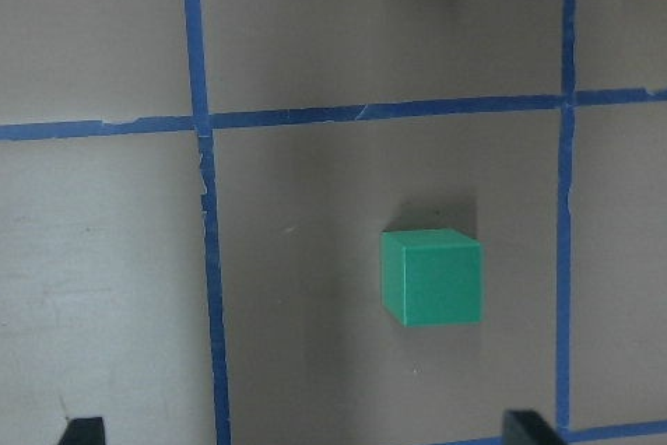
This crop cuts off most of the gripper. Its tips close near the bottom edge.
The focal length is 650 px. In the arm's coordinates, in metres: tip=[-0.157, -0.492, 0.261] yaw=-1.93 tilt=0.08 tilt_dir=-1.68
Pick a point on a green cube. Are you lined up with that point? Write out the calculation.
Green cube: at (432, 269)
Spot straight below the gripper: (237, 246)
Gap right in the image ≈ 0.114 m
Gap up in the image ≈ -0.010 m
Image right, in the arm's axes = (cos(yaw), sin(yaw)) = (cos(-1.93), sin(-1.93)) = (-0.352, -0.936)
Image up, in the arm's axes = (-sin(yaw), cos(yaw)) = (0.936, -0.352)
Move = gap right · image right + gap up · image up = 0.114 · (-0.352, -0.936) + (-0.010) · (0.936, -0.352) = (-0.049, -0.103) m
Goal = tip + move = (-0.157, -0.492) + (-0.049, -0.103) = (-0.206, -0.595) m
Length of the move = √((-0.049)² + (-0.103)²) = 0.114 m
Lined up (within 0.02 m)? 0.114 ≥ 0.02, so no
